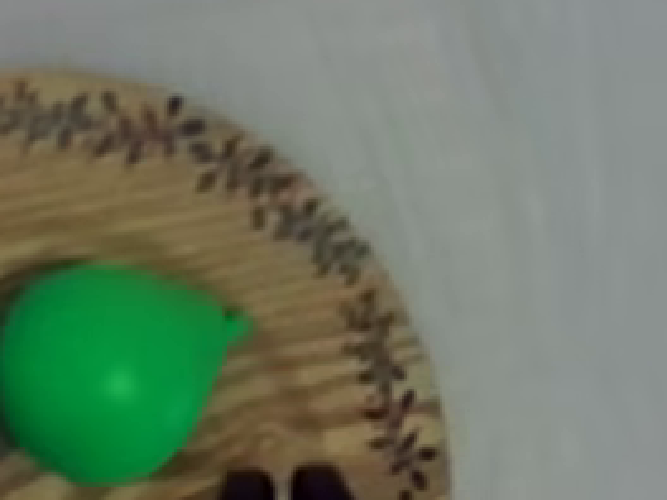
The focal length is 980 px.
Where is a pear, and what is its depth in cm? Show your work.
Location: (117, 339)
Endpoints: (46, 467), (153, 275)
Span in pixels = √((153 − 46)² + (467 − 275)²) = 220 px
Actual span ≈ 6.9 cm
Distance from the camera = focal length × actual span ÷ span in pixels = 980 × 6.9 ÷ 220 = 30.7 cm
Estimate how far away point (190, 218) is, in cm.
36.0
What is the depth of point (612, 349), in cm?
44.2
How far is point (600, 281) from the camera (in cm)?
44.2
